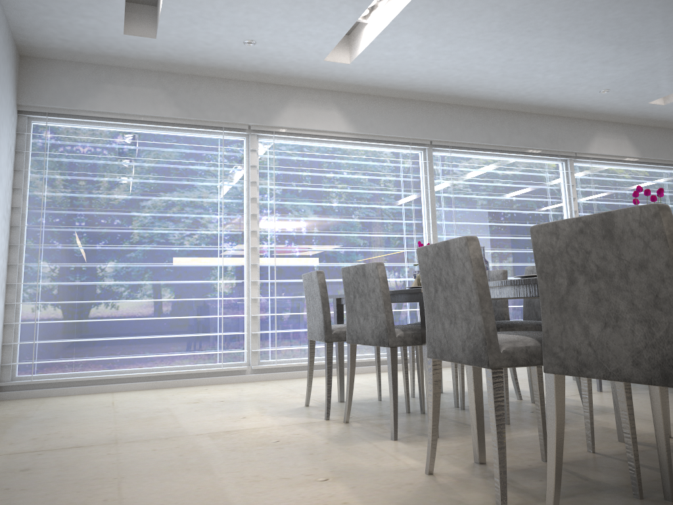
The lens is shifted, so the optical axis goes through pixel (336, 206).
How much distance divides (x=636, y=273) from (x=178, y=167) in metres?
4.10

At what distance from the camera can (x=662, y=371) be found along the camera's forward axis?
1206 millimetres

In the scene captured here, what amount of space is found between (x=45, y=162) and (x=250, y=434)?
9.66 feet

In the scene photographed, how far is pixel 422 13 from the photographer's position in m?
3.93

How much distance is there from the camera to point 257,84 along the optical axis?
16.5 ft

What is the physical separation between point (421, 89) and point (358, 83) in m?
0.62

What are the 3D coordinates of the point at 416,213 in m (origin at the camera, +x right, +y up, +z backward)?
(0.77, -0.06, -5.57)

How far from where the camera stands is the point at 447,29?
13.7 ft

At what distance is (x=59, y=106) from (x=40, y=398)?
2128 millimetres

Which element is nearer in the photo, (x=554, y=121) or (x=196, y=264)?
(x=196, y=264)

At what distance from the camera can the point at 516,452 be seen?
221 centimetres

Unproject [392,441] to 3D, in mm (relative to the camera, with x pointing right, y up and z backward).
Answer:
(233, -985, -2439)

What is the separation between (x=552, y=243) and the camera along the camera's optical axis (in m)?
1.46

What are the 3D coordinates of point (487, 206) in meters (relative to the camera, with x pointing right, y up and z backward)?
(1.49, 0.00, -5.73)

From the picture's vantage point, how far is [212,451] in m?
2.36

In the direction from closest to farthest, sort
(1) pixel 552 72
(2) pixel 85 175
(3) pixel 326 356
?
(3) pixel 326 356 → (2) pixel 85 175 → (1) pixel 552 72

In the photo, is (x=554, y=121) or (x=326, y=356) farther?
(x=554, y=121)

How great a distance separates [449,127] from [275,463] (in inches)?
163

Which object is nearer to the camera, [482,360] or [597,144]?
[482,360]

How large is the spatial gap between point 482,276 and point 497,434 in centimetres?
43

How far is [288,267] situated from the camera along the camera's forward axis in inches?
198

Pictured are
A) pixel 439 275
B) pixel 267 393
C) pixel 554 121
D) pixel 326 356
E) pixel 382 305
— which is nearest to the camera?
pixel 439 275

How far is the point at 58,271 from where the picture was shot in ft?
14.4
